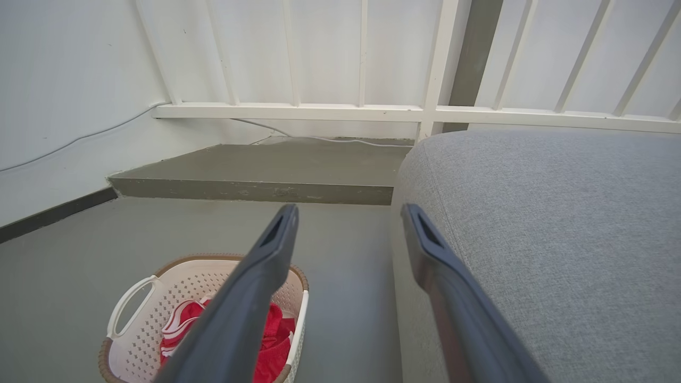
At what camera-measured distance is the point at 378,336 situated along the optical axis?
0.500 metres

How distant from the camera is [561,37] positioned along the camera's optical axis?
2.205ft

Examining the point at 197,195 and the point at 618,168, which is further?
the point at 197,195

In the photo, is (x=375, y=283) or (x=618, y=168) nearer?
(x=618, y=168)

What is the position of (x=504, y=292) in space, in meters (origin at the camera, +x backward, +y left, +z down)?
(-0.223, -0.142, 0.089)

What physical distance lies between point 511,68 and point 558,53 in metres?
0.144

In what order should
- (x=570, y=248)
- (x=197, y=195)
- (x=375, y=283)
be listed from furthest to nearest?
(x=197, y=195) → (x=375, y=283) → (x=570, y=248)

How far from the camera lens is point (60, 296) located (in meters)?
0.576

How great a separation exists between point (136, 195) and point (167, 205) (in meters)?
0.140

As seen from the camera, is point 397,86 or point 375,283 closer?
point 375,283

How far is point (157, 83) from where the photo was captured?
31.48 inches

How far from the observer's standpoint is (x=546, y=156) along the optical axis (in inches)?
14.19

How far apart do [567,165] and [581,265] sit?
6.94 inches

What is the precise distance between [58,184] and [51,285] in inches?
12.99

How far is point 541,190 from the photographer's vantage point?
0.303 m

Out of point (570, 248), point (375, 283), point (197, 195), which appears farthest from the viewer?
point (197, 195)

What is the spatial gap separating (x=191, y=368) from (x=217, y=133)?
1.075m

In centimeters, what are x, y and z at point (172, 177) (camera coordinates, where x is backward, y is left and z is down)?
(-83.0, 54.1, -3.9)

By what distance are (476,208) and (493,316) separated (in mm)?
274

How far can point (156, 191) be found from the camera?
2.794 feet

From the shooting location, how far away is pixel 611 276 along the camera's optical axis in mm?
208

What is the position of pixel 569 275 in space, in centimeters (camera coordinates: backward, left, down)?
(-21.6, -19.6, 7.3)

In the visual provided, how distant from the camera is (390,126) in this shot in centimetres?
103.7
